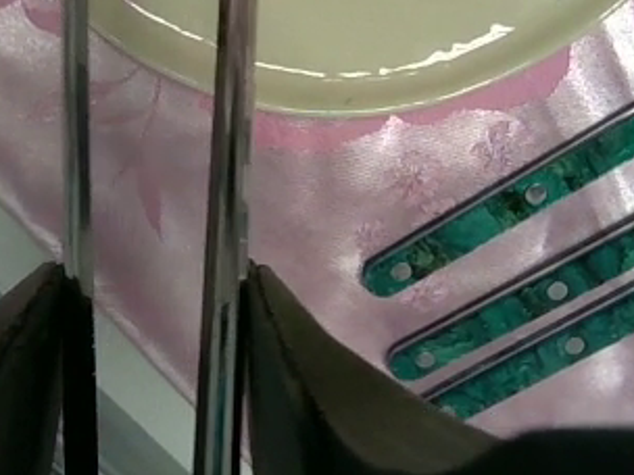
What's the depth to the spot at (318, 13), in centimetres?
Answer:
~22.9 centimetres.
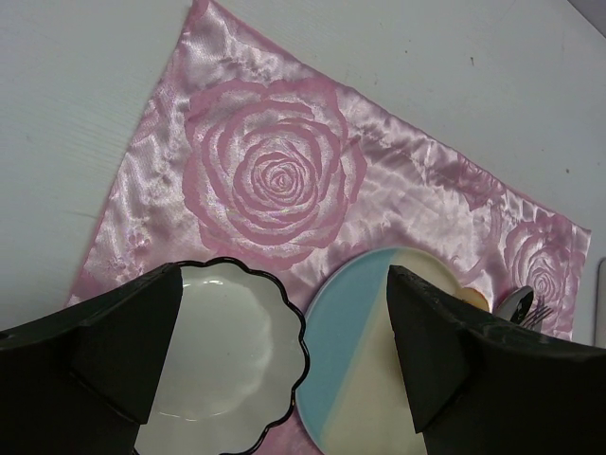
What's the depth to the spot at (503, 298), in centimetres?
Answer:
~41.7 centimetres.
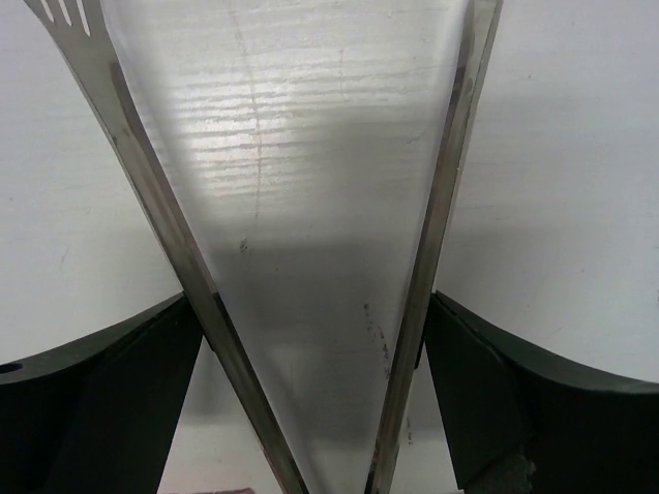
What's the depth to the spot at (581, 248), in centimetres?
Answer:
~14.6 centimetres.
